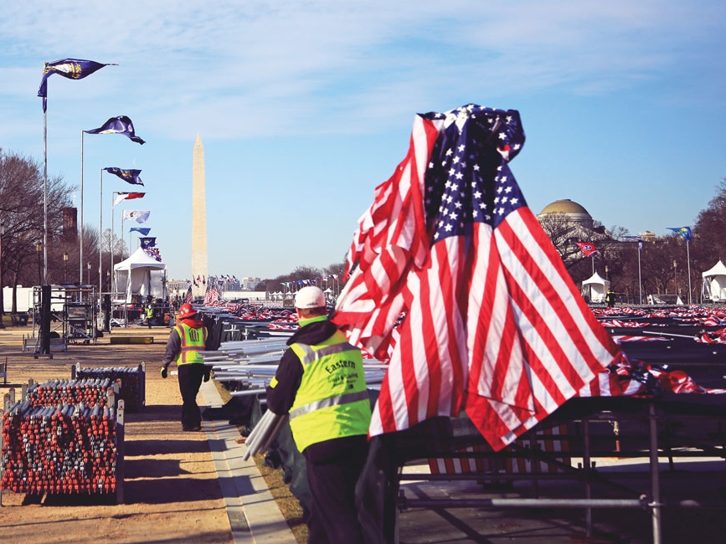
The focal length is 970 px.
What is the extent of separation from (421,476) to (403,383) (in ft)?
3.14

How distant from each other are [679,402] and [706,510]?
3.11 metres

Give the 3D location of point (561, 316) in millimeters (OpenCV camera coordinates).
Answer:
(1267, 286, 6215)

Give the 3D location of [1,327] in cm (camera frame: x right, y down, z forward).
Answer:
(-2195, 338, 5908)

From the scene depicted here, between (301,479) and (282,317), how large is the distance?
2687 centimetres

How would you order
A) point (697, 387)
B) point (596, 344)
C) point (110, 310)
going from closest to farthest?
point (596, 344) < point (697, 387) < point (110, 310)

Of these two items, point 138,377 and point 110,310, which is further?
point 110,310

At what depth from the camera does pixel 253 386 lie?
11.9 metres

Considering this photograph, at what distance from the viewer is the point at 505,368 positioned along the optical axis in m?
6.12

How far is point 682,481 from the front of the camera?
10056 millimetres

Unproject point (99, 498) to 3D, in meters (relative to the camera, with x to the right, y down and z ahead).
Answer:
(-2.54, 2.18, 9.37)

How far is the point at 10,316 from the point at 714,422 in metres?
61.6

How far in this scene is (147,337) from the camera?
3940cm

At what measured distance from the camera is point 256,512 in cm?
886

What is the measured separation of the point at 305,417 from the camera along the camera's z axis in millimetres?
6281

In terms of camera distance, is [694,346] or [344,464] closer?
[344,464]

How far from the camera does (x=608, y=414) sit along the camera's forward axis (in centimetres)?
748

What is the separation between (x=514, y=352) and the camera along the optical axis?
6110 mm

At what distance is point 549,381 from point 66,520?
477cm

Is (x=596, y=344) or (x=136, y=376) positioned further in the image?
(x=136, y=376)

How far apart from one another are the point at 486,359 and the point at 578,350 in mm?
583

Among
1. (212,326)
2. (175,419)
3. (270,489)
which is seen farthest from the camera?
(212,326)

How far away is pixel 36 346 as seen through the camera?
30.7 metres
